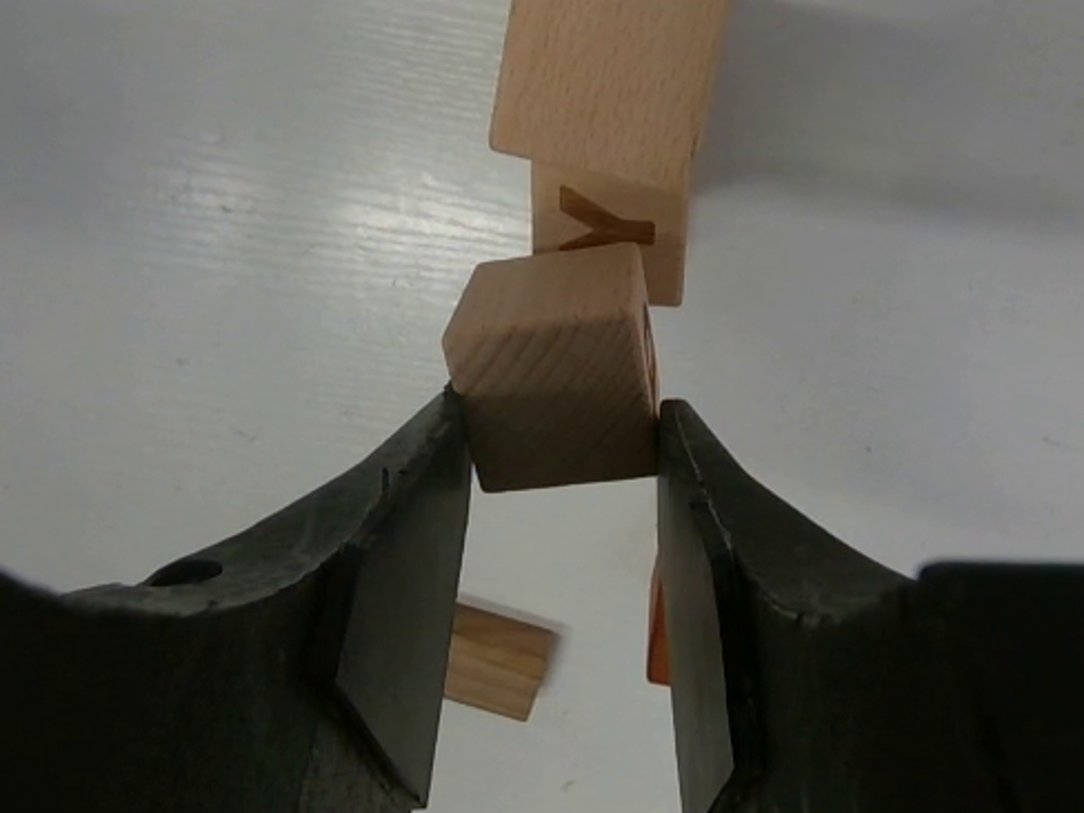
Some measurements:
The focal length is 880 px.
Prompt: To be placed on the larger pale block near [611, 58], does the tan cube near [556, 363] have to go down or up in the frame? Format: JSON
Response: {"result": "up"}

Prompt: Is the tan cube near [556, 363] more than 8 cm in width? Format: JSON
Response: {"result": false}

